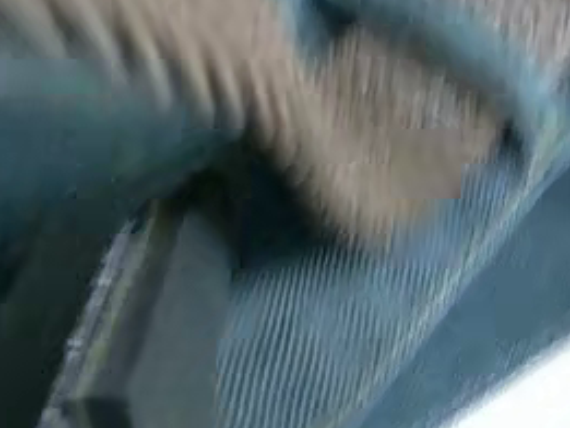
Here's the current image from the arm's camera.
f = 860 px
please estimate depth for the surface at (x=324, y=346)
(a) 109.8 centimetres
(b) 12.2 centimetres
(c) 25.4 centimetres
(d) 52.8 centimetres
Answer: b
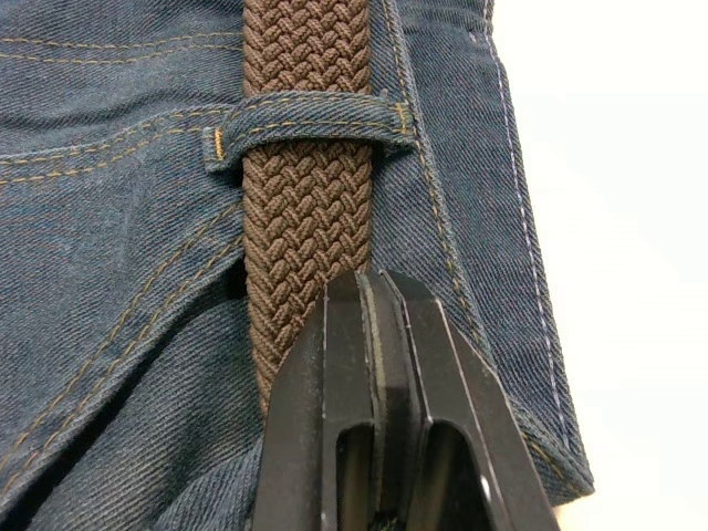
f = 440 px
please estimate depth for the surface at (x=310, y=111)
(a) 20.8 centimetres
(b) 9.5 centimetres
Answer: b
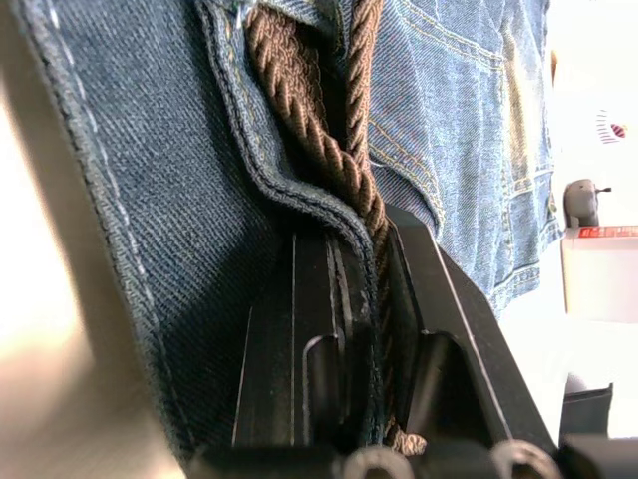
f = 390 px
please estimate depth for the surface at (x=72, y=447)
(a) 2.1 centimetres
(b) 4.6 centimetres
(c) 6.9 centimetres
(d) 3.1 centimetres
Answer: c
